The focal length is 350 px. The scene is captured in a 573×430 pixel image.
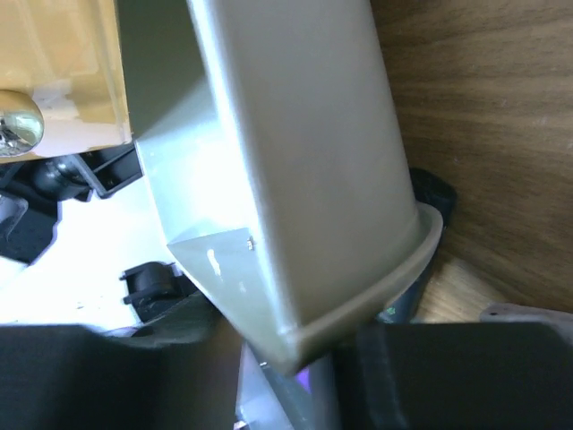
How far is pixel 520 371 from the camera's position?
31 mm

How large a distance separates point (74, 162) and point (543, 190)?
0.333 m

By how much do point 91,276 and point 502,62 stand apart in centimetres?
88.6

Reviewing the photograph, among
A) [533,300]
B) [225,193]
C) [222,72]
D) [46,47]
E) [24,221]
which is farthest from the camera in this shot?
[24,221]

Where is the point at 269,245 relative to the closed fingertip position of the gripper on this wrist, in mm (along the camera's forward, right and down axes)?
(-83, 2, -14)

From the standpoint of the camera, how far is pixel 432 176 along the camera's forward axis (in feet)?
0.433

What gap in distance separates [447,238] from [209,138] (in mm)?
147

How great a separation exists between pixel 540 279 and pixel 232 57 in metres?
0.109

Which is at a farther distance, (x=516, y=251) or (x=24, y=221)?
(x=24, y=221)

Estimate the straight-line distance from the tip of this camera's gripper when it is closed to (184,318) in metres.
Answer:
0.068

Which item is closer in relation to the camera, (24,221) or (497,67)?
(497,67)

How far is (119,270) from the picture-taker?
2.709ft

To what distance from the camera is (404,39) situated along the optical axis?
0.424 ft

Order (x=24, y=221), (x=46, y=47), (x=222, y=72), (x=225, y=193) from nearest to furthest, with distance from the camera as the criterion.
1. (x=222, y=72)
2. (x=46, y=47)
3. (x=225, y=193)
4. (x=24, y=221)

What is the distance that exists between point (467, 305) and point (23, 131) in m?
0.169

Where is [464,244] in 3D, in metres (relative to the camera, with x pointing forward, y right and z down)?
(0.130, 0.065, 0.010)

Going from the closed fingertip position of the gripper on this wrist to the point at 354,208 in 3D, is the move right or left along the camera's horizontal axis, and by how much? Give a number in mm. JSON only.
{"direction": "right", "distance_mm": 21}

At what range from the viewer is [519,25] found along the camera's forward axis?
9.4cm

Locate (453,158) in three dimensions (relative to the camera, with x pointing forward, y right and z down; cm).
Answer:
(12.4, 5.8, -2.1)

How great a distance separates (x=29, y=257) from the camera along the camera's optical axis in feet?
1.288

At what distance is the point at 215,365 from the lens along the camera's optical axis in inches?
3.13

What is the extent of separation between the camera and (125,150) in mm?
302

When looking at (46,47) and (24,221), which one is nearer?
(46,47)

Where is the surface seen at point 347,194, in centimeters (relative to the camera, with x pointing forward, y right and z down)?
(7.8, 1.3, -0.5)

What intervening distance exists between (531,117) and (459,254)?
5.5 cm

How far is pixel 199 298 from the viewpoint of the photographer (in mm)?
99

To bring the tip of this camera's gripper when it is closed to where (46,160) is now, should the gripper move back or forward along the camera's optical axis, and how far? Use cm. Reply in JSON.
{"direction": "forward", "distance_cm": 20.8}
